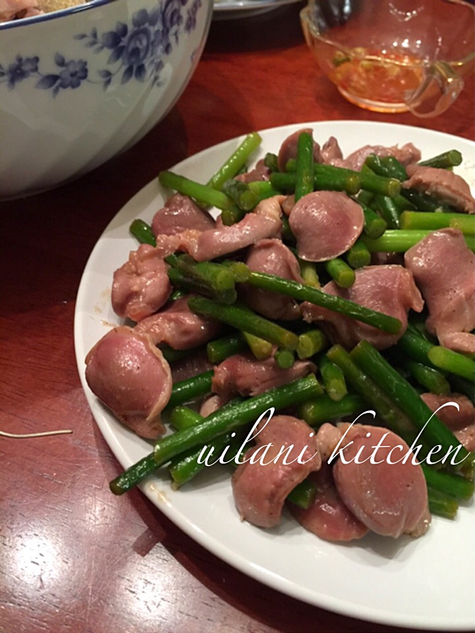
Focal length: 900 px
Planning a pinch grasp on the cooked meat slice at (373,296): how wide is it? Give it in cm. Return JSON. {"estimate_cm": 3.7}
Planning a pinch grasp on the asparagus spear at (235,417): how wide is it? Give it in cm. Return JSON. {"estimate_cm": 0.9}
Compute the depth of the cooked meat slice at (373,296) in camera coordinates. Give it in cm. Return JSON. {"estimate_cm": 41.4}
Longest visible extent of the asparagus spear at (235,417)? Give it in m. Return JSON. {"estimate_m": 0.077}
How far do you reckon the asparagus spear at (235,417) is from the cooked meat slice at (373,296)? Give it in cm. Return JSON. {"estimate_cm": 8.6}
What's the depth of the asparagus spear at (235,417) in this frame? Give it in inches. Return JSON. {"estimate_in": 15.3}
